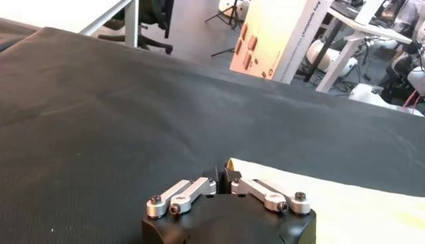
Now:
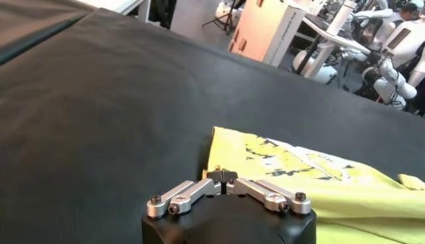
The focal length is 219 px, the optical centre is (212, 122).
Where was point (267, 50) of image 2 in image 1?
[284, 51]
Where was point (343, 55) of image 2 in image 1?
[368, 43]
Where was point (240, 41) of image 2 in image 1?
[249, 39]
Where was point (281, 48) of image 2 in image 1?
[301, 46]
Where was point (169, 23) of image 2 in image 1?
[168, 24]
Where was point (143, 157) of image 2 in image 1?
out of view
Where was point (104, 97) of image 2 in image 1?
out of view
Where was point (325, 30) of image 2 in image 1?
[354, 18]
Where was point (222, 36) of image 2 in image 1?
[227, 32]
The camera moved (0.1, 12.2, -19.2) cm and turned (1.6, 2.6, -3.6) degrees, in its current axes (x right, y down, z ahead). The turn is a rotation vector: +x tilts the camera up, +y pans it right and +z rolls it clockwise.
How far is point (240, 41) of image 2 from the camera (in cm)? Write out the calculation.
Match in image 1: (249, 39)
Lens distortion: small
Without the rotation = (249, 39) rotated by (-1.6, -2.6, 3.6) degrees = (243, 49)
Shift in y = 49 - 41 = 8 px, too small to triangulate
Estimated depth ~ 167.5 cm
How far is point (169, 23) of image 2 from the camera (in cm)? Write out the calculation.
Match in image 1: (168, 24)
Lens distortion: small
Without the rotation = (168, 24) rotated by (-1.6, -2.6, 3.6) degrees = (164, 28)
Shift in x = 164 - 169 = -5 px, too small to triangulate
Estimated depth ~ 185.6 cm
